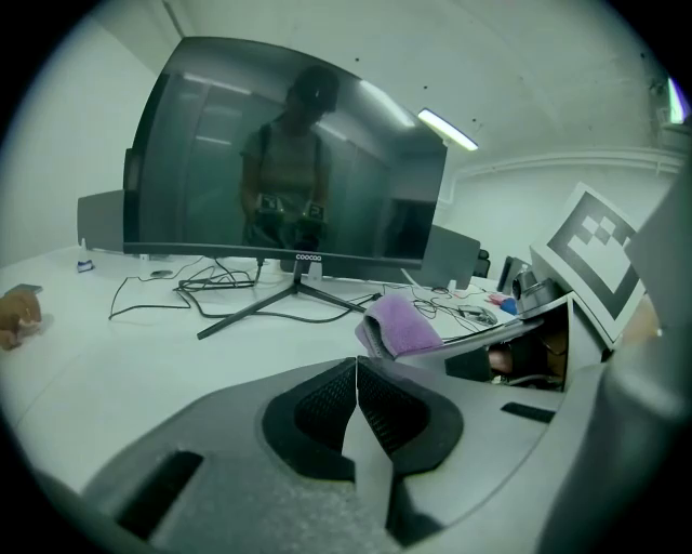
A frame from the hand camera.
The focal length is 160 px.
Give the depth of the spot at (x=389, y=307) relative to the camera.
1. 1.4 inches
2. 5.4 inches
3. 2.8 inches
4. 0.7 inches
2.
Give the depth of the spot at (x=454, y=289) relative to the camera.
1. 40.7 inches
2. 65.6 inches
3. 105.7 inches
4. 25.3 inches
4.
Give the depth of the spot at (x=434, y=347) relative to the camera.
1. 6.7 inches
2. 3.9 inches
2.
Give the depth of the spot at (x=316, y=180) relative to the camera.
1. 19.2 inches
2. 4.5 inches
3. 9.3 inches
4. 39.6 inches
3.
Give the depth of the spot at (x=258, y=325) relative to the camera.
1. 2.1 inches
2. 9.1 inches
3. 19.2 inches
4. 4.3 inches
2.
